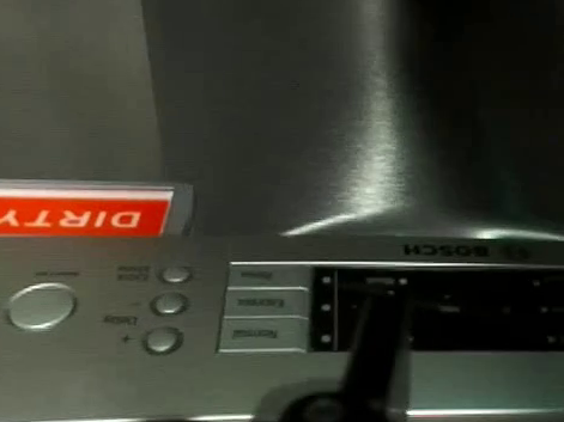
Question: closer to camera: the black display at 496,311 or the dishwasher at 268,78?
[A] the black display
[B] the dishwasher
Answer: A

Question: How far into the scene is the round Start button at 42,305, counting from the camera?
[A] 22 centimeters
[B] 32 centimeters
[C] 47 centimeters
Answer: B

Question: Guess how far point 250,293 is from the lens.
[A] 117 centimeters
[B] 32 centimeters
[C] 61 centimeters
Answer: B

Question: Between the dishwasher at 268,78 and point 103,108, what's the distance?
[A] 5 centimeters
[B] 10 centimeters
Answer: B

